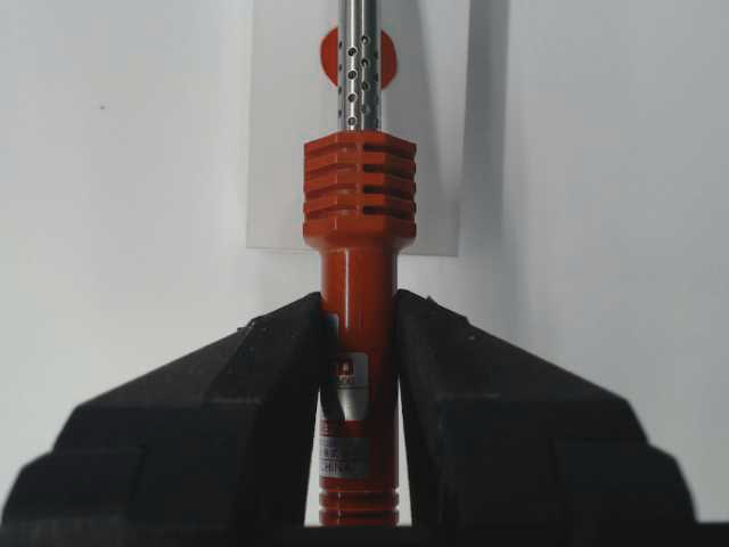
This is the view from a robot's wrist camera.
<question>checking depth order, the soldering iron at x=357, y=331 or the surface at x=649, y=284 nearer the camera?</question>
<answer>The soldering iron at x=357, y=331.</answer>
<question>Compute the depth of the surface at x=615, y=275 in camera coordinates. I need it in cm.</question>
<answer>Roughly 21.4 centimeters.</answer>
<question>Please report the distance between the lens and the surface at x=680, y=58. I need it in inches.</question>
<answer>Roughly 8.4 inches.</answer>
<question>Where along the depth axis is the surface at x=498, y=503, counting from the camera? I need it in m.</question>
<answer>Estimated at 0.071 meters.</answer>
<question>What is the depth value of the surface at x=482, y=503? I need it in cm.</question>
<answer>About 7.1 centimeters.</answer>
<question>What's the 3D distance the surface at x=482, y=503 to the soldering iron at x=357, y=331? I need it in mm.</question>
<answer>That's roughly 79 millimeters.</answer>
